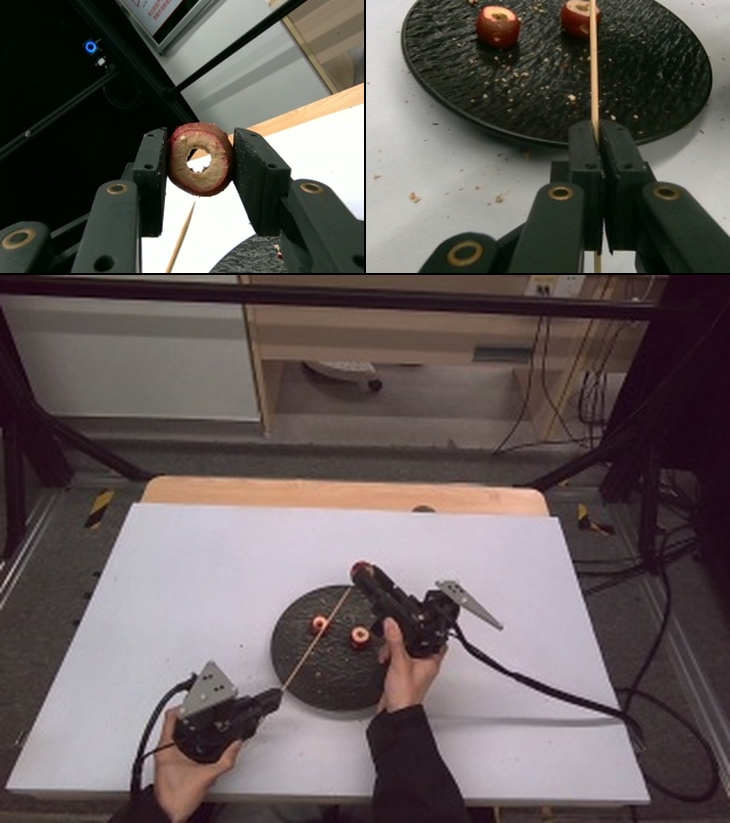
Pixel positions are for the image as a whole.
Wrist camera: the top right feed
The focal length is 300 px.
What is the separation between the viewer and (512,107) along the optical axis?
0.537 feet

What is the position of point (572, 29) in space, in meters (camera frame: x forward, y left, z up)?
(0.220, -0.019, 0.080)

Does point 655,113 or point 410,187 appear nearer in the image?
point 410,187

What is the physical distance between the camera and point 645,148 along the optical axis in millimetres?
175

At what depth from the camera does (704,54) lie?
0.691 ft

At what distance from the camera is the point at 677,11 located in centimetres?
30.0

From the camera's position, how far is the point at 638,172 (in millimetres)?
74

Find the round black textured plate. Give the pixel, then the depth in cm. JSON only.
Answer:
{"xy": [659, 80], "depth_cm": 20.0}

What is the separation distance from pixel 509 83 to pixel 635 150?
0.116 metres

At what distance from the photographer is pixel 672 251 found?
5.4 centimetres

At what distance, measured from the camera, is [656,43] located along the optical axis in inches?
8.96

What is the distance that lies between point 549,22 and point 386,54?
0.120m

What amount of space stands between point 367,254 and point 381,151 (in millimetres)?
52

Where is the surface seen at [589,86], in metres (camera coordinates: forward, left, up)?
(0.191, -0.027, 0.032)

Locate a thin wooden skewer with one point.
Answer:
(593,54)

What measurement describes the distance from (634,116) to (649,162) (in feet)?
0.093

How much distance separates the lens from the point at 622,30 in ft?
0.786

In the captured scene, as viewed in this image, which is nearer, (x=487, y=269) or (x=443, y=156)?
(x=487, y=269)

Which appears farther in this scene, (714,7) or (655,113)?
(714,7)
